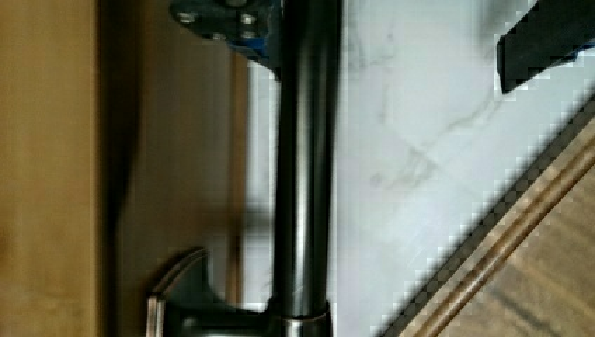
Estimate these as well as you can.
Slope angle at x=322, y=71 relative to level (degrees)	30
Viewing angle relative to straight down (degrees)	15
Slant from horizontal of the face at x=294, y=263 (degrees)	6
